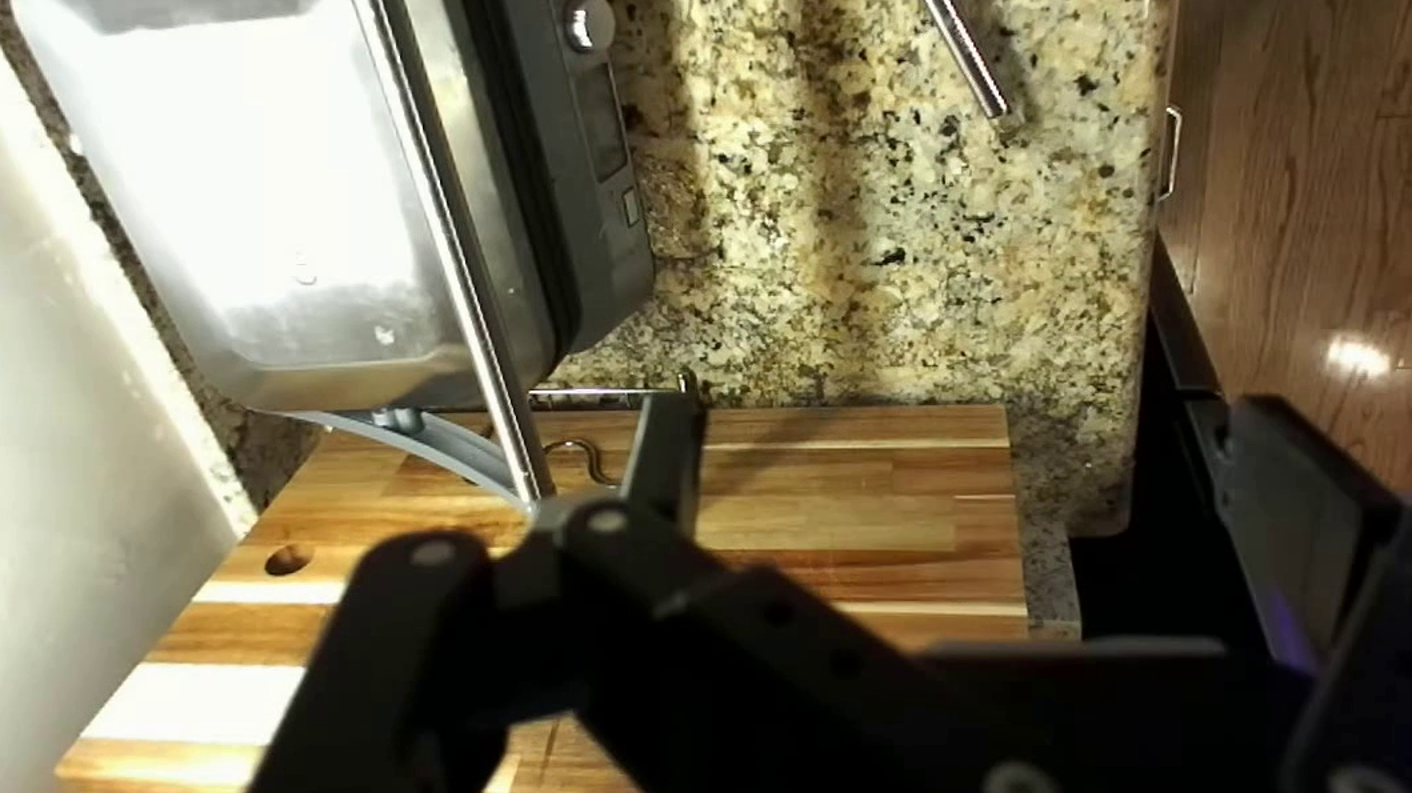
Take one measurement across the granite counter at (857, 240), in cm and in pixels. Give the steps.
True size ≈ 32.7 cm
Opposite edges: (651, 236), (1148, 246)
Apparent size = √((1148 - 651)² + (246 - 236)²) = 497 px
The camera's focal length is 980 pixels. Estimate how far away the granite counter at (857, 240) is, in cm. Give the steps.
Depth = focal length · true size / apparent size = 980 · 32.7 / 497 = 64.5 cm
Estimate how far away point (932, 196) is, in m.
0.63
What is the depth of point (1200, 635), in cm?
73.5
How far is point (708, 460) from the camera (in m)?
0.67
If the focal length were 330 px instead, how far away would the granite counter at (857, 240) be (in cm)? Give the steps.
Depth = focal length · true size / apparent size = 330 · 32.7 / 497 = 21.7 cm
